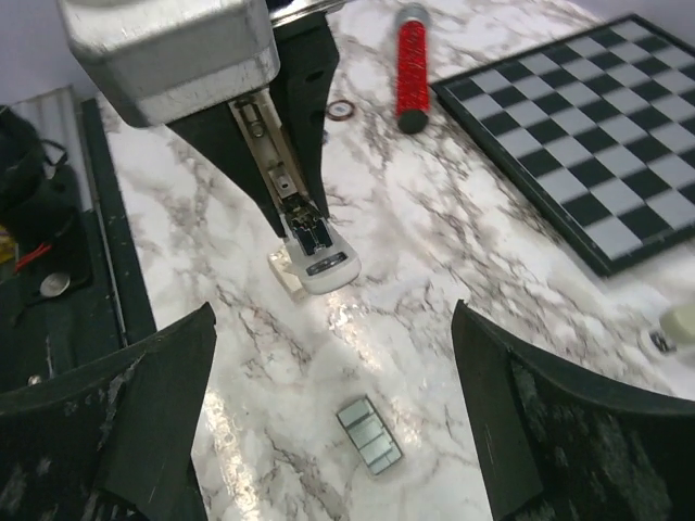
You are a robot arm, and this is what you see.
the spot at pixel column 532, row 22/the spot at pixel column 564, row 98 closer to camera - the spot at pixel column 564, row 98
the spot at pixel column 70, row 148 depth (from camera) - 22 in
the spot at pixel column 240, row 238 z distance from camera - 18 in
